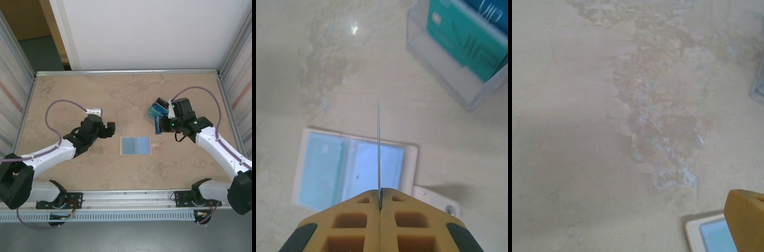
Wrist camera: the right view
[request] Given the gripper's current pointing direction, how far ahead of the fingertips is the card holder at pixel (709, 237)? Give it in millimetres.
[reply] ~59 mm
[request] how much sideways and how much vertical for the gripper to target the card holder at pixel (709, 237)
Give it in millimetres.
[reply] 85 mm right and 102 mm down
